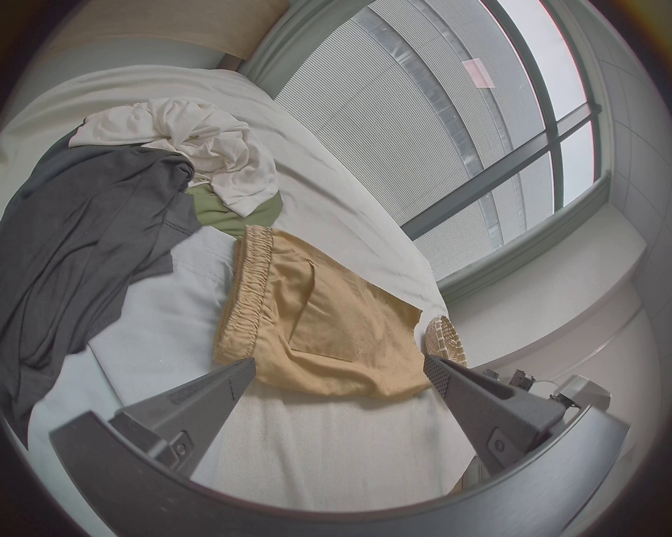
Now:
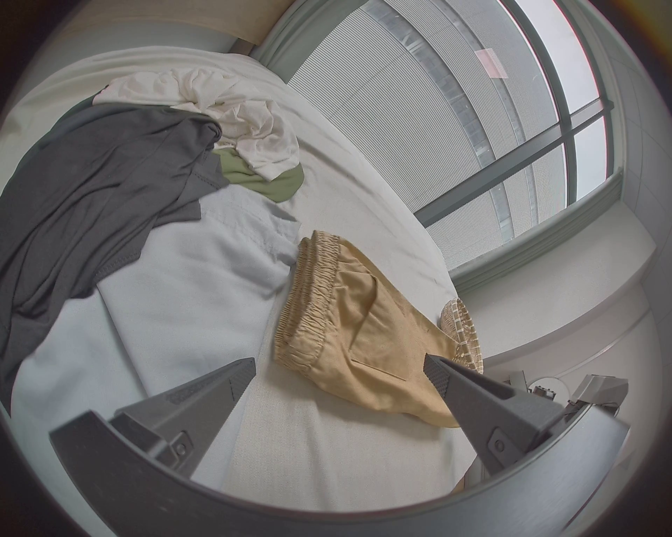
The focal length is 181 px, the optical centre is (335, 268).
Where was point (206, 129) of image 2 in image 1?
[178, 171]
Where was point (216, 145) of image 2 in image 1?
[191, 183]
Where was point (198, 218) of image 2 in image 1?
[171, 271]
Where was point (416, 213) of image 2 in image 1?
[403, 225]
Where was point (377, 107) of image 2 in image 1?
[363, 122]
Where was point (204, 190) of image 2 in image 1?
[176, 238]
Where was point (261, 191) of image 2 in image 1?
[236, 228]
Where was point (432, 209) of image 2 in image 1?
[420, 220]
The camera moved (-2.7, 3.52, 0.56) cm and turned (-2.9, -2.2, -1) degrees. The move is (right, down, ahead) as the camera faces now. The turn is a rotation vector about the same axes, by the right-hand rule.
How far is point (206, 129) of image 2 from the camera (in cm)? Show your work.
In image 1: (178, 171)
Lens distortion: too large to triangulate
Depth ~ 14.6 cm
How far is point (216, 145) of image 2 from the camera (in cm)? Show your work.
In image 1: (191, 183)
Lens distortion: too large to triangulate
Depth ~ 18.0 cm
